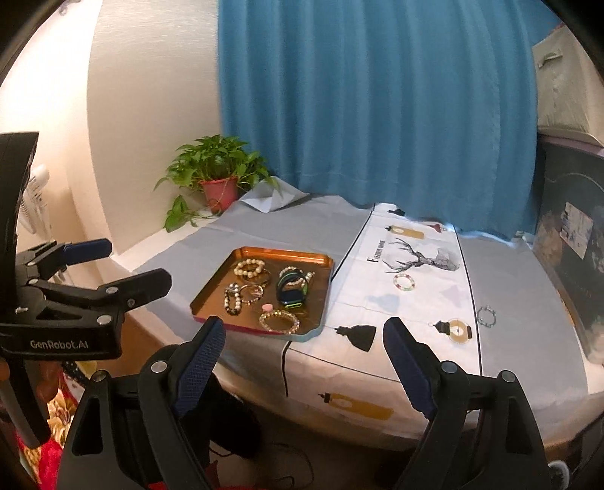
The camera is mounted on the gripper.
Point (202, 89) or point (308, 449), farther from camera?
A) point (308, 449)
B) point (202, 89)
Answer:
B
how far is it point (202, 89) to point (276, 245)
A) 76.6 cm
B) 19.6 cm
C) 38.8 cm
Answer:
A
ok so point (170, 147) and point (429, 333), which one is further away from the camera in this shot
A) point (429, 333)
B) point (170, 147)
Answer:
B
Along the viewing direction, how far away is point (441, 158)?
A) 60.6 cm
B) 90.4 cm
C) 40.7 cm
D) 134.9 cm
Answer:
A
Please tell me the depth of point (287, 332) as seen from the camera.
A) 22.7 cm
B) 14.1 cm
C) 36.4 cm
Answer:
C
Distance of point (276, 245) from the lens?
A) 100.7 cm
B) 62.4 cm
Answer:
B
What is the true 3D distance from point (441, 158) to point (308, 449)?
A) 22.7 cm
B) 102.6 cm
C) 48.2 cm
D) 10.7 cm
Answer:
B
